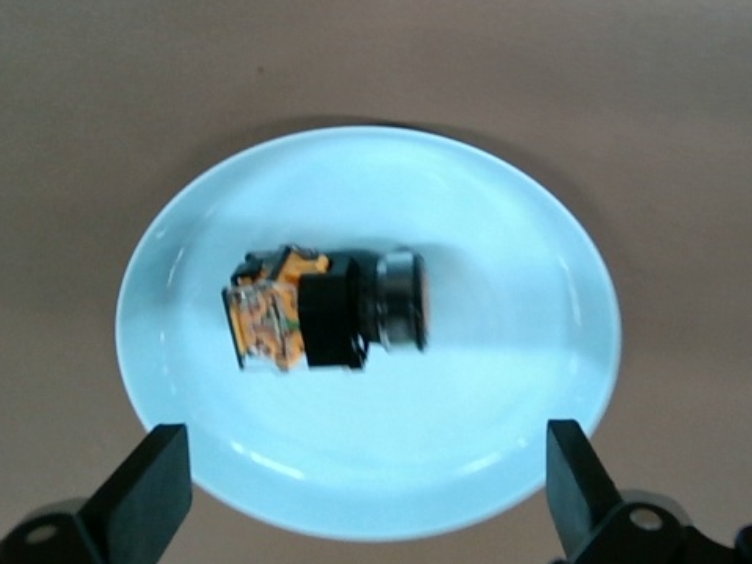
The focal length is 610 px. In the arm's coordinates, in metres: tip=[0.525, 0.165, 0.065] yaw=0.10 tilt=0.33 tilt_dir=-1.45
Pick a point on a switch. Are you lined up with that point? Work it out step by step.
Switch: at (324, 308)
Going straight down, the gripper lands at: (378, 333)
Error right in the image ≈ -0.017 m
Error up in the image ≈ 0.010 m
Image right, in the arm's axes = (cos(yaw), sin(yaw)) = (cos(0.10), sin(0.10)) = (0.995, 0.100)
Image up, in the arm's axes = (-sin(yaw), cos(yaw)) = (-0.100, 0.995)
Move = error right · image right + error up · image up = -0.017 · (0.995, 0.100) + 0.010 · (-0.100, 0.995) = (-0.018, 0.008) m
New position = tip + move = (0.525, 0.165) + (-0.018, 0.008) = (0.507, 0.173) m
Distance to move = √((-0.018)² + 0.008²) = 0.01970 m
Lined up (within 0.02 m)? 0.01970 < 0.02, so yes
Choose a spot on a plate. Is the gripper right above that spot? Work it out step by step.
Plate: at (531, 292)
Going straight down, the gripper lands at: (378, 333)
Error right in the image ≈ 0.058 m
Error up in the image ≈ -0.004 m
Image right, in the arm's axes = (cos(yaw), sin(yaw)) = (cos(0.10), sin(0.10)) = (0.995, 0.100)
Image up, in the arm's axes = (-sin(yaw), cos(yaw)) = (-0.100, 0.995)
Move = error right · image right + error up · image up = 0.058 · (0.995, 0.100) + (-0.004) · (-0.100, 0.995) = (0.058, 0.002) m
New position = tip + move = (0.525, 0.165) + (0.058, 0.002) = (0.583, 0.167) m
Distance to move = √(0.058² + 0.002²) = 0.058 m
Lined up (within 0.02 m)? 0.058 ≥ 0.02, so no
